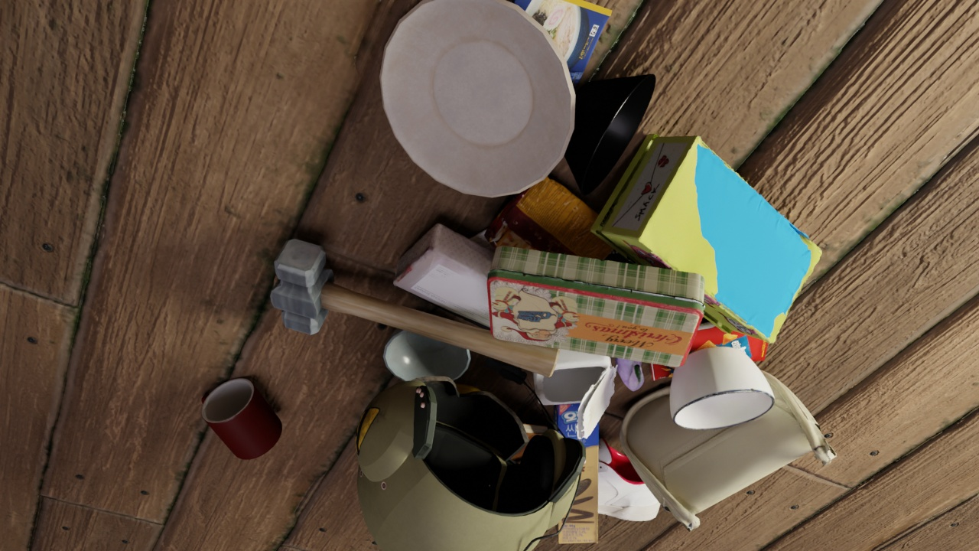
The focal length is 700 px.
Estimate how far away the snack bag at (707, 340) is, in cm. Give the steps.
Opposite edges: (650, 366), (768, 345)
Physical span ≈ 14.7 cm
Apparent span = √((768 − 650)² + (366 − 345)²) = 120 px
Depth = focal length × physical span ÷ apparent span = 700 × 14.7 ÷ 120 = 85.8 cm
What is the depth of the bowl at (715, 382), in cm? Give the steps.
Opposite edges: (669, 394), (773, 394)
Physical span ≈ 12.3 cm
Apparent span = 773 − 669 = 104 px
Depth = focal length × physical span ÷ apparent span = 700 × 12.3 ÷ 104 = 82.8 cm
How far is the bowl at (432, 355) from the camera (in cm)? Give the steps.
Opposite edges: (383, 347), (465, 372)
Physical span ≈ 10.5 cm
Apparent span = √((465 − 383)² + (372 − 347)²) = 86 px
Depth = focal length × physical span ÷ apparent span = 700 × 10.5 ÷ 86 = 85.5 cm
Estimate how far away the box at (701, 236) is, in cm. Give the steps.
Opposite edges: (624, 172), (794, 300)
Physical span ≈ 21.7 cm
Apparent span = √((794 − 624)² + (300 − 172)²) = 213 px
Depth = focal length × physical span ÷ apparent span = 700 × 21.7 ÷ 213 = 71.3 cm
